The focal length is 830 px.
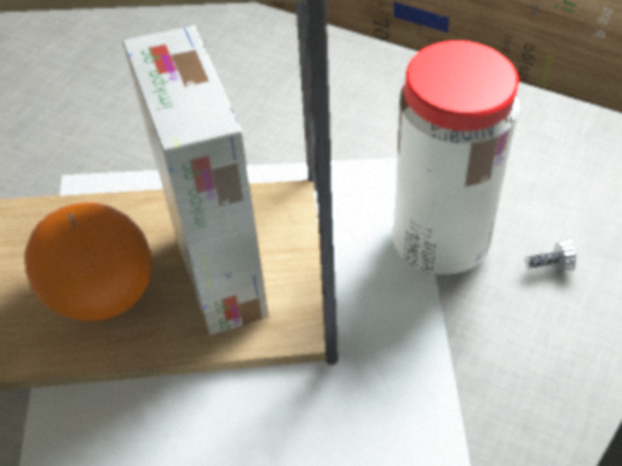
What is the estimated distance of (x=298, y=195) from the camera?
640mm

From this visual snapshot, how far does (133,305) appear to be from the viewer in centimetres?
57.9

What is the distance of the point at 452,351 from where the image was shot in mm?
555

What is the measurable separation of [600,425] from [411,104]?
0.237 m

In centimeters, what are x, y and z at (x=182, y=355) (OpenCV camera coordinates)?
(-8.3, 8.0, 55.1)

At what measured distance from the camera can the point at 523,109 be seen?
2.336 feet

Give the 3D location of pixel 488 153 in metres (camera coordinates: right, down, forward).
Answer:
(0.109, -0.048, 0.507)

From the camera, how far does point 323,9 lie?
1.144ft

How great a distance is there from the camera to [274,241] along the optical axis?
0.611 metres

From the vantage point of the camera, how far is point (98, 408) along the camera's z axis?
0.540 metres

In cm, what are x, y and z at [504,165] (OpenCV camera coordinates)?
(12.4, -4.3, 53.2)

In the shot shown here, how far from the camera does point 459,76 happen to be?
0.504 m

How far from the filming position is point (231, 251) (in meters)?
0.506
